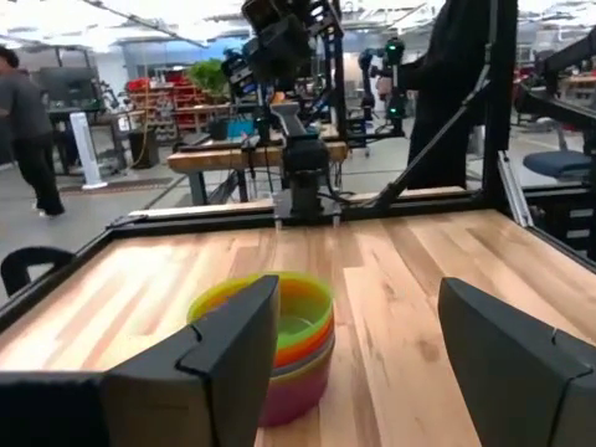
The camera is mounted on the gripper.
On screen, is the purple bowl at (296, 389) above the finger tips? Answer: No.
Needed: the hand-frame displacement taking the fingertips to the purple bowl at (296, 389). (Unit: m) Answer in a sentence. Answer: Seen from the gripper's frame, the fingertips reach the purple bowl at (296, 389) by moving 0.036 metres to the left, 0.161 metres down and 0.144 metres forward.
